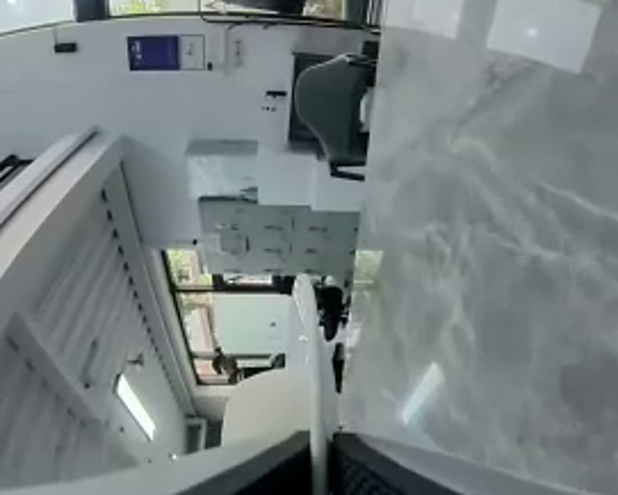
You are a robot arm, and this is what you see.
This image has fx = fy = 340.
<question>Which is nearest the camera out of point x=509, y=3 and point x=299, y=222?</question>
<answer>point x=509, y=3</answer>
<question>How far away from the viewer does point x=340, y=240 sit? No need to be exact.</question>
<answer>approximately 3.5 m</answer>
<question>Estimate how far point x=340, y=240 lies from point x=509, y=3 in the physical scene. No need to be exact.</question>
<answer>approximately 3.3 m</answer>
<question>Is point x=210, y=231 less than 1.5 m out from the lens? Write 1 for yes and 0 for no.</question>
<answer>0</answer>
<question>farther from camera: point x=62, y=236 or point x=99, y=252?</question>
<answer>point x=99, y=252</answer>
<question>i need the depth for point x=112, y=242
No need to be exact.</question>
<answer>approximately 3.6 m</answer>
